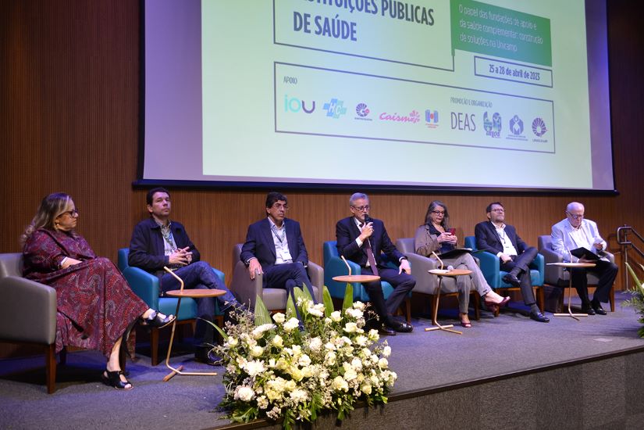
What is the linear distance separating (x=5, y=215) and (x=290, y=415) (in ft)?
8.44

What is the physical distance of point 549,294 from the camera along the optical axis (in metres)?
5.61

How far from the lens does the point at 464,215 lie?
5.66m

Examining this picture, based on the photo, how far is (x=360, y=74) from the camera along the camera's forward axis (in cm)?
495

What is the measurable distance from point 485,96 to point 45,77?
13.0 ft

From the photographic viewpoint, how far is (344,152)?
4.86 meters

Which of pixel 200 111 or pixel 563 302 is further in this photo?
pixel 563 302

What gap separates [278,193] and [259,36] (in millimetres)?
1270

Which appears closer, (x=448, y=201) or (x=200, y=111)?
(x=200, y=111)

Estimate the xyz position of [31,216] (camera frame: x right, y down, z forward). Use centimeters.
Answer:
(-191, 1, 375)

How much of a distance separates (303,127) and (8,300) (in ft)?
8.35

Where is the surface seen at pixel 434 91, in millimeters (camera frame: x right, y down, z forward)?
(1056, -1163, 5367)

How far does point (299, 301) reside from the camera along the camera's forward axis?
235cm

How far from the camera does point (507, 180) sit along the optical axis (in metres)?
5.81

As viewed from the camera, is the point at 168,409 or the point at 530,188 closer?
the point at 168,409

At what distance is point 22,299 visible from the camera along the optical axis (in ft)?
9.45

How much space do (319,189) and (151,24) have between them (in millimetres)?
1815

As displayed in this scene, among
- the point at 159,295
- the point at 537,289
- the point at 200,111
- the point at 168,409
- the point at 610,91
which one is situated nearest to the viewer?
the point at 168,409

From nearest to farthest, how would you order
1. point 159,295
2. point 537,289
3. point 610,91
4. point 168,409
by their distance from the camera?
point 168,409 → point 159,295 → point 537,289 → point 610,91

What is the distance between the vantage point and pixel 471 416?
9.00ft

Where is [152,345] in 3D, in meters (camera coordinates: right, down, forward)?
(-1.00, 0.77, 3.38)

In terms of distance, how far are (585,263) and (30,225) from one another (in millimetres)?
4300

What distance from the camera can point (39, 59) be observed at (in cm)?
380
